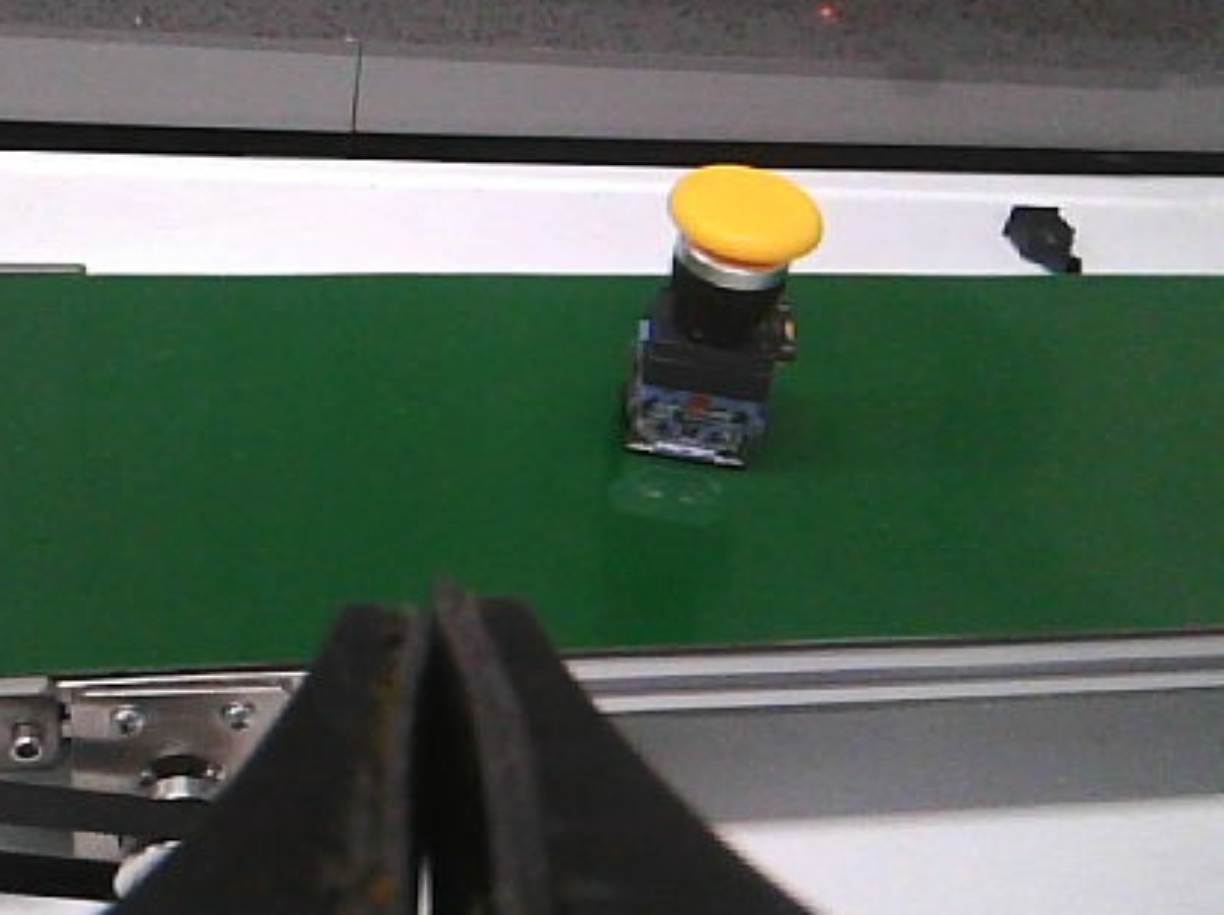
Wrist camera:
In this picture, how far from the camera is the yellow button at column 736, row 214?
About 355 millimetres.
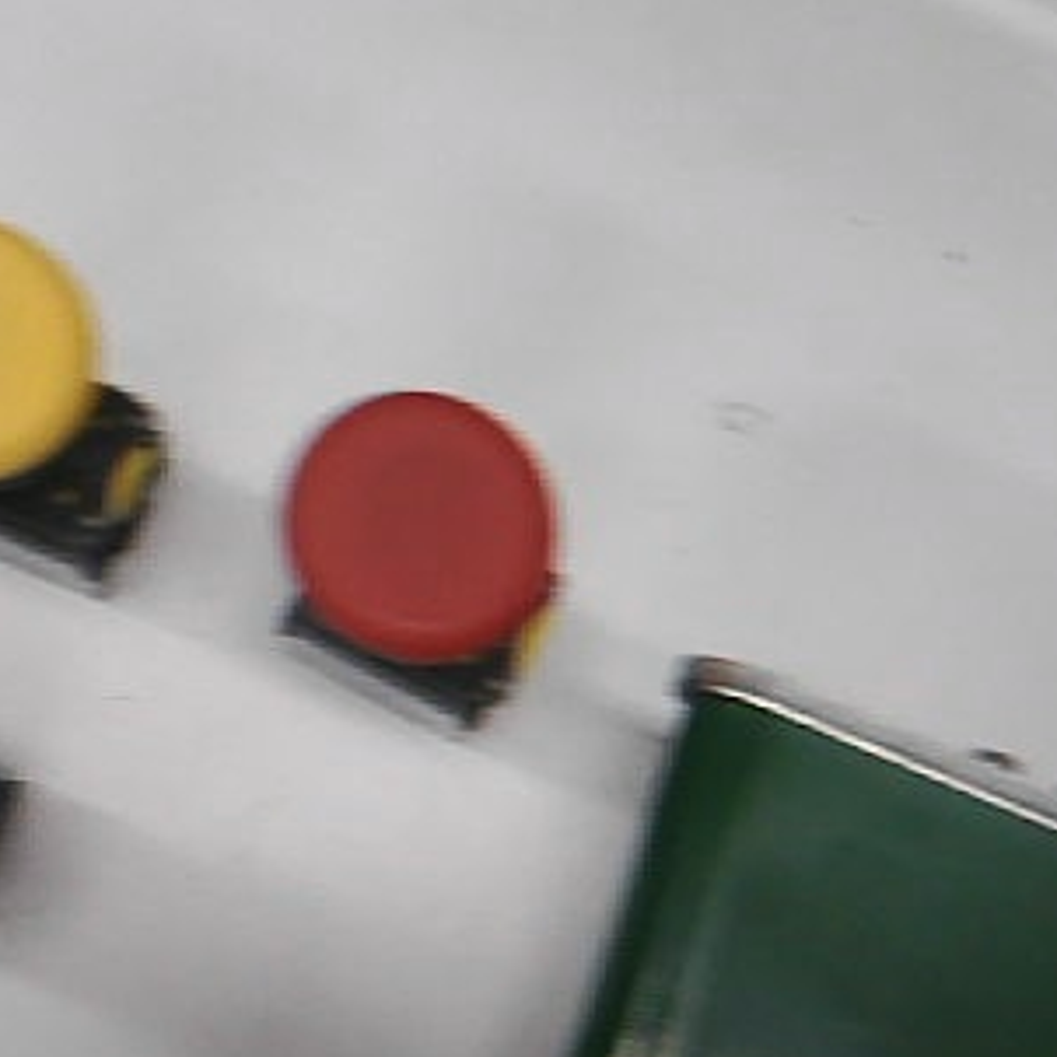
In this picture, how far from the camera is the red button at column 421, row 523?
About 232 millimetres.
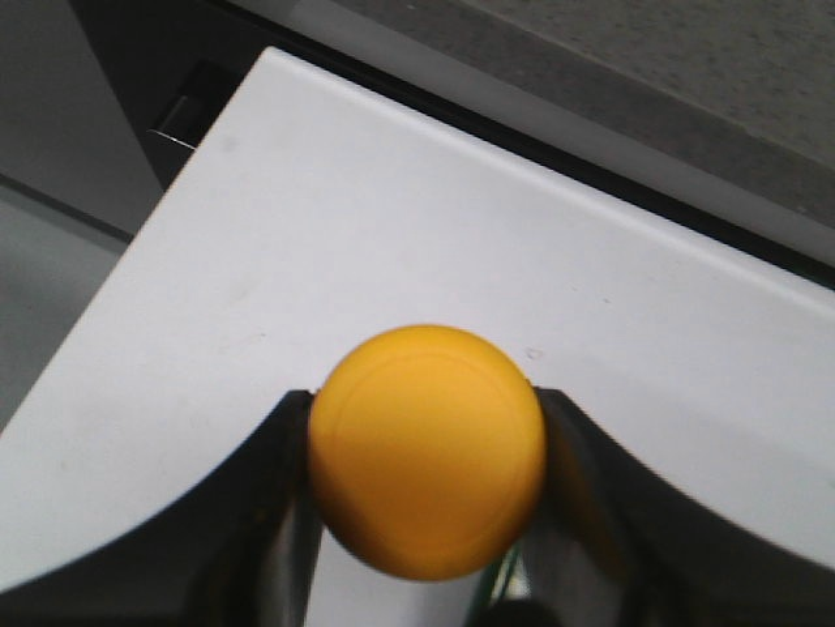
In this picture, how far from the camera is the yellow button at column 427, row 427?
About 103 millimetres.
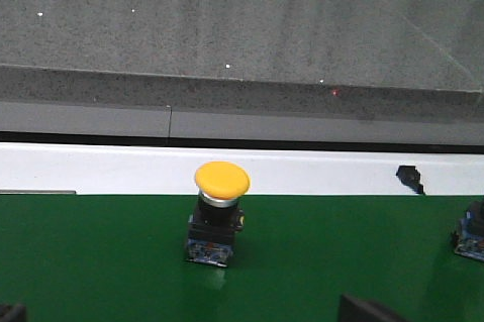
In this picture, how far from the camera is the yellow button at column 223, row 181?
About 333 millimetres.
